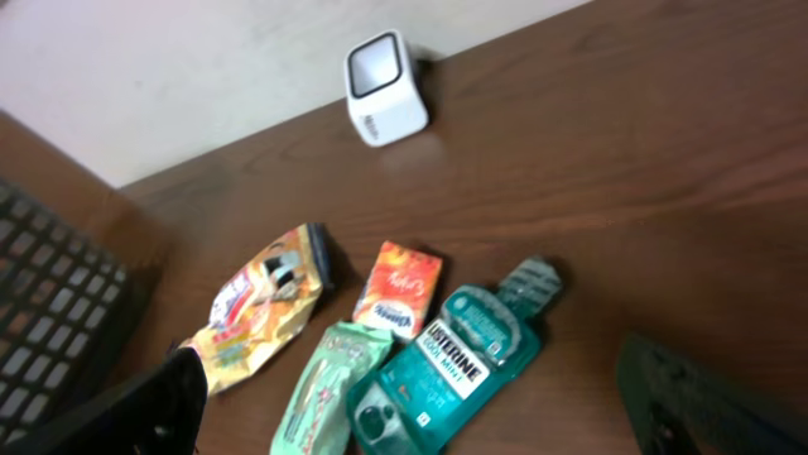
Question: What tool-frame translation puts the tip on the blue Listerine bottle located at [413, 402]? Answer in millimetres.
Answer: Approximately 8 mm to the right, 140 mm down and 119 mm forward.

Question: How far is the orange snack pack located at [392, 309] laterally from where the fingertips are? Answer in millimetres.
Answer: It's 8 mm to the left.

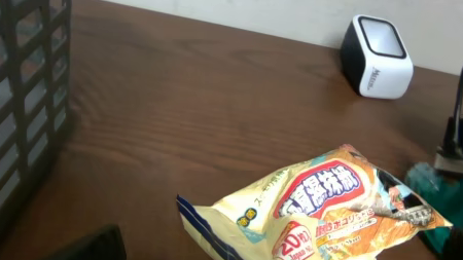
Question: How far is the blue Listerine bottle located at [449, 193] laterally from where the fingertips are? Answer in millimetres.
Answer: It's 157 mm to the right.

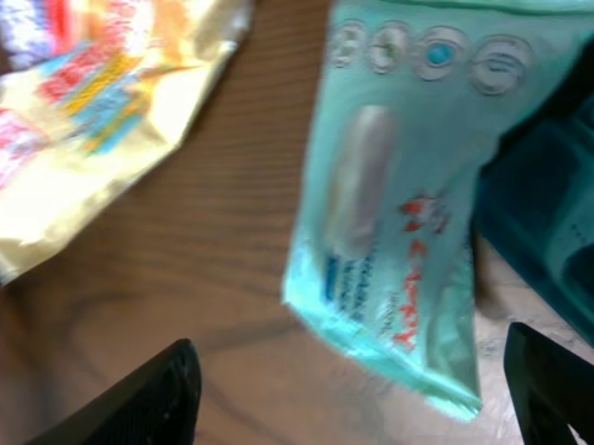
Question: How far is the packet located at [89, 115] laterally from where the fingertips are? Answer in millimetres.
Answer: It's 99 mm to the left.

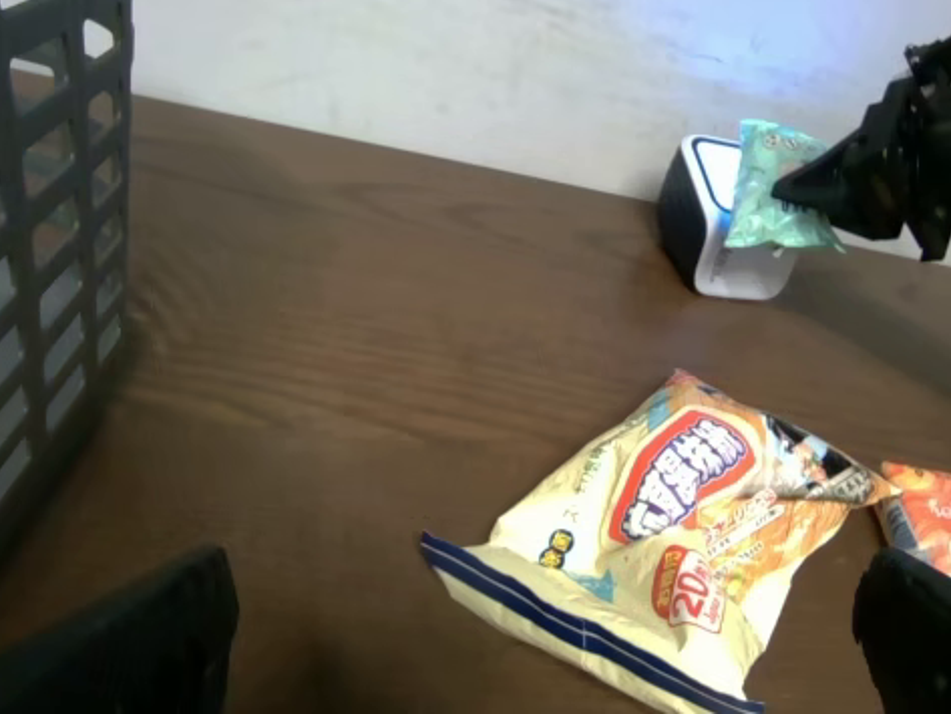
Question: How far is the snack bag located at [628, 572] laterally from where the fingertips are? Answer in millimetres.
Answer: It's 34 mm to the right.

